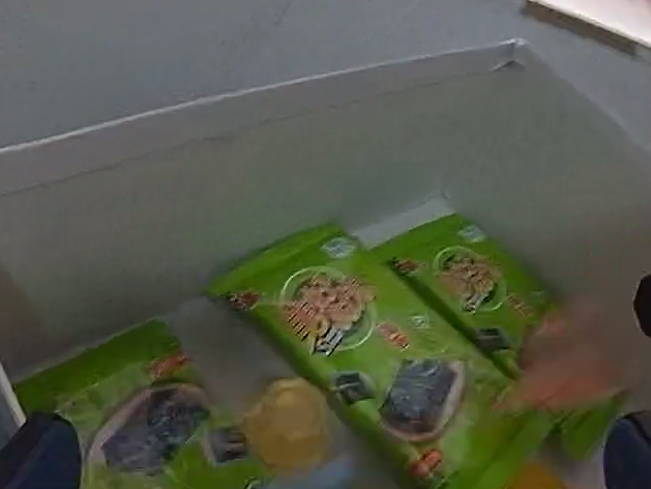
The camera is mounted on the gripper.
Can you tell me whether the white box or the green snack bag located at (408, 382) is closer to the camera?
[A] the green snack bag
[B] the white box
B
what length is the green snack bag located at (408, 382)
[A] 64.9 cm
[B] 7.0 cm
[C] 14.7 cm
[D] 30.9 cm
C
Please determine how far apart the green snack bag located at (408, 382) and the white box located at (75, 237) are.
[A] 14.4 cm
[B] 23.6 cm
A
